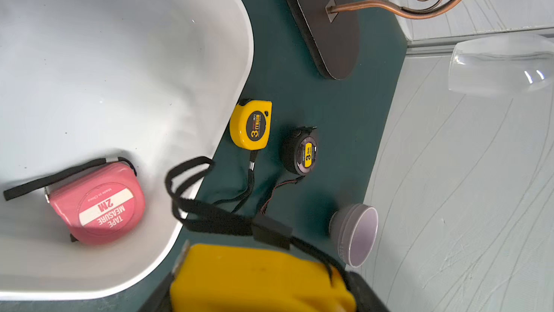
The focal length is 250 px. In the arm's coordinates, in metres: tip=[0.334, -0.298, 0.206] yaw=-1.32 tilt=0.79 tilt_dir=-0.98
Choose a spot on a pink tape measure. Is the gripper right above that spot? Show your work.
Pink tape measure: at (98, 203)
Spot straight below the gripper: (264, 287)
Offset right in the image ≈ -0.023 m
Offset up in the image ≈ -0.017 m, ignoring height (the point only appears above the landing spot because of the viewpoint)
Image right, in the arm's axes = (cos(yaw), sin(yaw)) = (cos(-1.32), sin(-1.32)) = (0.248, -0.969)
Image up, in the arm's axes = (-sin(yaw), cos(yaw)) = (0.969, 0.248)
Move = offset right · image right + offset up · image up = -0.023 · (0.248, -0.969) + (-0.017) · (0.969, 0.248) = (-0.022, 0.018) m
New position = tip + move = (0.334, -0.298) + (-0.022, 0.018) = (0.312, -0.280) m
Length of the move = √((-0.022)² + 0.018²) = 0.028 m
Lined up (within 0.02 m)? 0.028 ≥ 0.02, so no
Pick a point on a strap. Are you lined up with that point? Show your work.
Strap: at (46, 181)
Spot straight below the gripper: (264, 287)
Offset right in the image ≈ -0.051 m
Offset up in the image ≈ 0.003 m
Image right, in the arm's axes = (cos(yaw), sin(yaw)) = (cos(-1.32), sin(-1.32)) = (0.248, -0.969)
Image up, in the arm's axes = (-sin(yaw), cos(yaw)) = (0.969, 0.248)
Move = offset right · image right + offset up · image up = -0.051 · (0.248, -0.969) + 0.003 · (0.969, 0.248) = (-0.010, 0.050) m
New position = tip + move = (0.334, -0.298) + (-0.010, 0.050) = (0.324, -0.248) m
Length of the move = √((-0.010)² + 0.050²) = 0.051 m
Lined up (within 0.02 m)? 0.051 ≥ 0.02, so no
